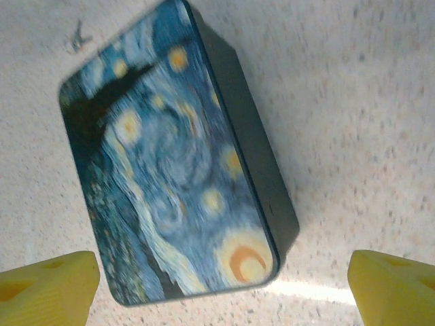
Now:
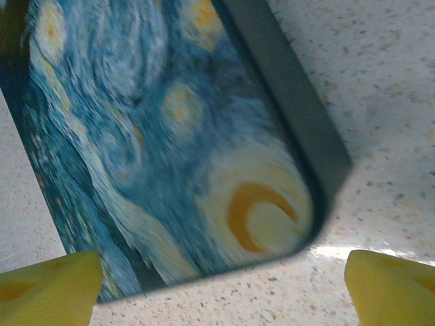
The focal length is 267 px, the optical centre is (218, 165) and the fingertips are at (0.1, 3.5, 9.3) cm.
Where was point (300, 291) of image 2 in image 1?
[269, 321]
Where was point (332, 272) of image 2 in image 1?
[291, 308]
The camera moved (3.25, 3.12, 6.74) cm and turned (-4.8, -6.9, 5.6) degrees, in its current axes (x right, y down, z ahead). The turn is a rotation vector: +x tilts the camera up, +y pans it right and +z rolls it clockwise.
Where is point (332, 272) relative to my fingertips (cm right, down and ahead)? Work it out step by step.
Match in image 1: (291, 308)
Lens distortion: small
Without the rotation = (291, 308) rotated by (4.8, 6.9, -5.6) degrees = (336, 277)
Parallax in y = 277 - 272 = 5 px, too small to triangulate
Estimated depth ≈ 13.6 cm
Right of the camera = (x - centre x) * depth / focal length = (332 - 218) * 13.6 / 267 = 5.8 cm
Down from the camera = (y - centre y) * depth / focal length = (272 - 165) * 13.6 / 267 = 5.5 cm
Offset = (right, down, depth) - fingertips = (5.8, 5.5, 13.6) - (0.1, 3.5, 9.3) = (5.7, 2.0, 4.3) cm
Would closing now pinch that exact spot? no
